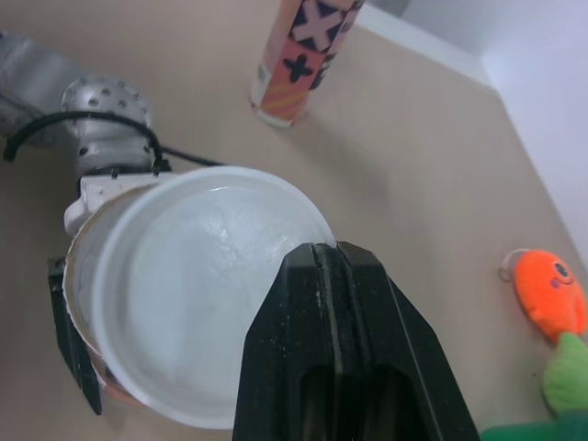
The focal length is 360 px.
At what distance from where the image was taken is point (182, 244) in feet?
0.346

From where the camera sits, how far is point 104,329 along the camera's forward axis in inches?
3.56

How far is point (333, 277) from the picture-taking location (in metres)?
0.072

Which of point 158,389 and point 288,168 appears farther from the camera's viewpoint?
point 288,168

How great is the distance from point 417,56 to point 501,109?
0.189 metres

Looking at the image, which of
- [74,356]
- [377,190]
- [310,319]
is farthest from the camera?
[377,190]

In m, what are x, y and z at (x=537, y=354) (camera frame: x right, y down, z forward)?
(0.245, 0.136, 0.361)

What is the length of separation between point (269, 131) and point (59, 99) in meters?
0.199

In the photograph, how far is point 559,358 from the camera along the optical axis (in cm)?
33.8

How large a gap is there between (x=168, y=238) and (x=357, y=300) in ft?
0.204

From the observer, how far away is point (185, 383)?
0.097 m

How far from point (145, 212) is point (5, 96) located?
184mm

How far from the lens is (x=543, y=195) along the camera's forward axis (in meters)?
0.554

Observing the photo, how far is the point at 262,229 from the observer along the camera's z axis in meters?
0.110

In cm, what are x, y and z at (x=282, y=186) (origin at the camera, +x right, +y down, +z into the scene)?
(-0.4, -1.1, 11.0)

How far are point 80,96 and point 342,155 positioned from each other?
0.263 m

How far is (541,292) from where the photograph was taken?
371 mm

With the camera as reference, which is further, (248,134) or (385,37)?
(385,37)

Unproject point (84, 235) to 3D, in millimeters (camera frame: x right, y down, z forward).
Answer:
(-83, 6, 140)

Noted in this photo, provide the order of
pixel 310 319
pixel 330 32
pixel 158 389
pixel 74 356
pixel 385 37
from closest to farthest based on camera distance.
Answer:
pixel 310 319, pixel 158 389, pixel 74 356, pixel 330 32, pixel 385 37

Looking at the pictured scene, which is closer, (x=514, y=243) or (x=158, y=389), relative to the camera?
(x=158, y=389)

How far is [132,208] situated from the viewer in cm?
9.6

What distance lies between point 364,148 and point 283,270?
0.374 meters
